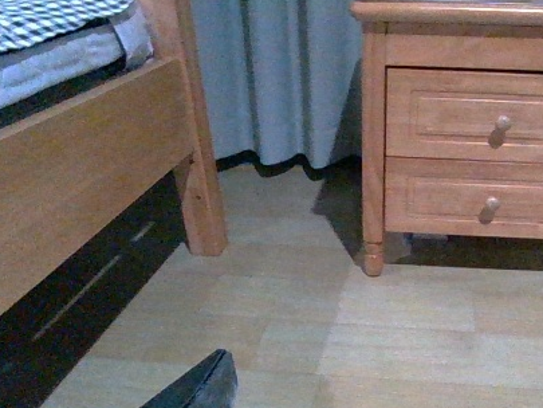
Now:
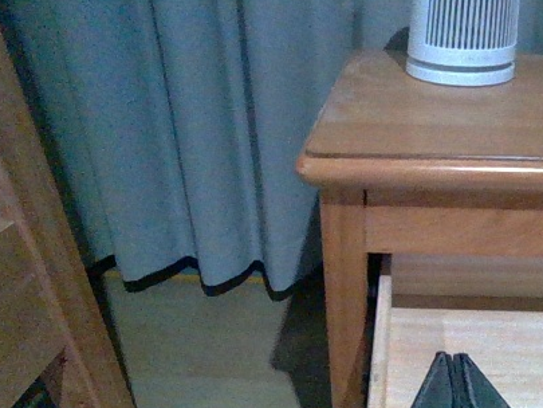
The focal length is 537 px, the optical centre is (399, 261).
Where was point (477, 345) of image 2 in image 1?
hidden
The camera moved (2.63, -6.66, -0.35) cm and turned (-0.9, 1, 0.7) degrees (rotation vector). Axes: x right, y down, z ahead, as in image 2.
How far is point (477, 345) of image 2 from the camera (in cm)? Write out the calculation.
Same point in image 1: hidden, so can't triangulate
Depth ≈ 51.2 cm
